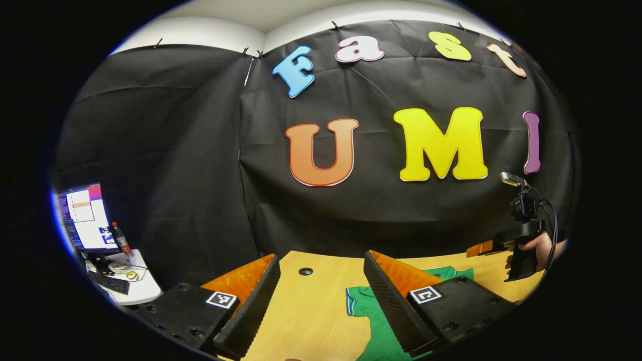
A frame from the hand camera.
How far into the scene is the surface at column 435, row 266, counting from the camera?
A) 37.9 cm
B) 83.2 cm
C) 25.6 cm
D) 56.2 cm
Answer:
A
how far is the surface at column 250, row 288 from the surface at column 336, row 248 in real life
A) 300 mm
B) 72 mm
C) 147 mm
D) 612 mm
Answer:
D
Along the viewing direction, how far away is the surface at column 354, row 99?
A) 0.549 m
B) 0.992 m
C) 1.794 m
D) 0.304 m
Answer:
A
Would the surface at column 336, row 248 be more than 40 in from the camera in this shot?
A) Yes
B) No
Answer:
B
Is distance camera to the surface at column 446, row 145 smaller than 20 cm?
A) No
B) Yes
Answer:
A
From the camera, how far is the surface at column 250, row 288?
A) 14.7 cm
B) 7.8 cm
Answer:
B
